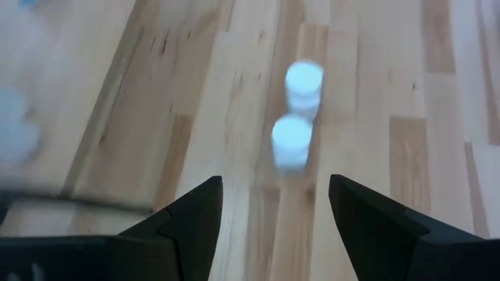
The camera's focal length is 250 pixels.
### Measure how far the chunky white bottle at pixel column 305, row 73 sits above or below the gripper's centerline in the wrist view.
1.3 inches up

### What's the approach-axis offset to the chunky white bottle at pixel column 305, row 73 from the fingertips?
~7.2 inches

### Would the gripper have to move left or right to meet the chunky white bottle at pixel column 305, row 73?
right

